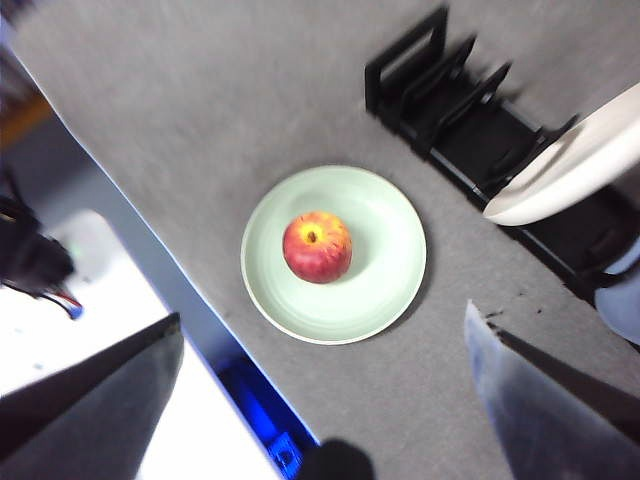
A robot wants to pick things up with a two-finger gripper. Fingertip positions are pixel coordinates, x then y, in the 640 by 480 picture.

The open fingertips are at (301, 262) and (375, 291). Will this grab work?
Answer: No

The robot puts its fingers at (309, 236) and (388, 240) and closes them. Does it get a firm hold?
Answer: No

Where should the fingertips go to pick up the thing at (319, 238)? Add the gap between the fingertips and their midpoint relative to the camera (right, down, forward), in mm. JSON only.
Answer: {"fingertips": [[277, 264], [358, 236]], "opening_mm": 90, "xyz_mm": [-10, 12, 471]}

